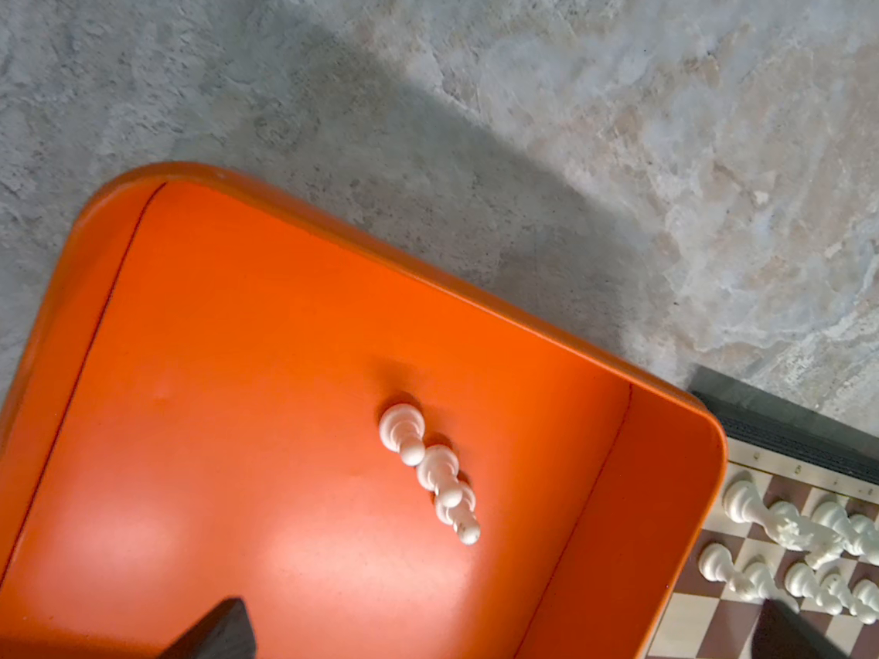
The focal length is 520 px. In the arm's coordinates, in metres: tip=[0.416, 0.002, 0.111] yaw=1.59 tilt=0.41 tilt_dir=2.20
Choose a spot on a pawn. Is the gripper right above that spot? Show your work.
Pawn: pixel (400, 426)
Going straight down, the gripper lands at: (409, 435)
Gap right in the picture ~ -0.001 m
Gap up in the picture ~ 0.000 m
Picture right, in the arm's axes = (cos(yaw), sin(yaw)) = (cos(1.59), sin(1.59)) = (-0.019, 1.000)
Picture up, in the arm's axes = (-sin(yaw), cos(yaw)) = (-1.000, -0.019)
Move = gap right * picture right + gap up * picture up = -0.001 * (-0.019, 1.000) + 0.000 * (-1.000, -0.019) = (0.000, -0.001) m
New position = tip + move = (0.416, 0.002) + (0.000, -0.001) = (0.416, 0.001) m
Length of the move = sqrt(0.000**2 + (-0.001)**2) = 0.001 m
Lined up (within 0.02 m)? 0.001 < 0.02, so yes
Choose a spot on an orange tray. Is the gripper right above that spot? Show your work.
Orange tray: pixel (189, 474)
Going straight down, the gripper lands at: (409, 435)
Gap right in the picture ~ -0.066 m
Gap up in the picture ~ -0.009 m
Picture right, in the arm's axes = (cos(yaw), sin(yaw)) = (cos(1.59), sin(1.59)) = (-0.019, 1.000)
Picture up, in the arm's axes = (-sin(yaw), cos(yaw)) = (-1.000, -0.019)
Move = gap right * picture right + gap up * picture up = -0.066 * (-0.019, 1.000) + (-0.009) * (-1.000, -0.019) = (0.010, -0.066) m
New position = tip + move = (0.416, 0.002) + (0.010, -0.066) = (0.426, -0.064) m
Length of the move = sqrt(0.010**2 + (-0.066)**2) = 0.067 m
Lined up (within 0.02 m)? 0.067 >= 0.02, so no
